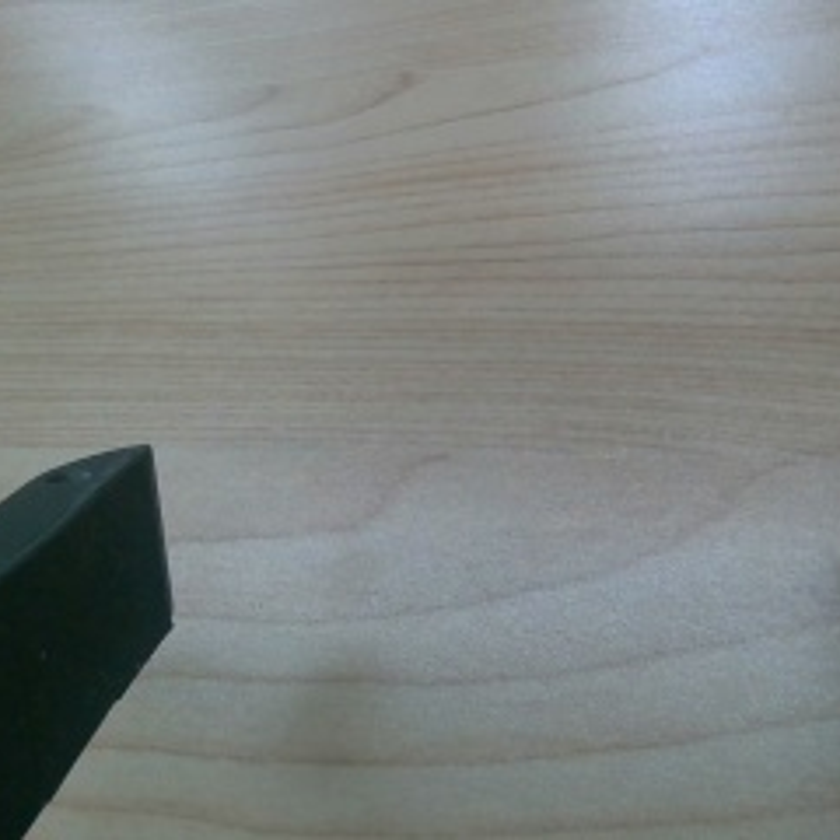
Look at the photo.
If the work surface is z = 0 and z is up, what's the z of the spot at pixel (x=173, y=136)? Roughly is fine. Its height is 0 centimeters.
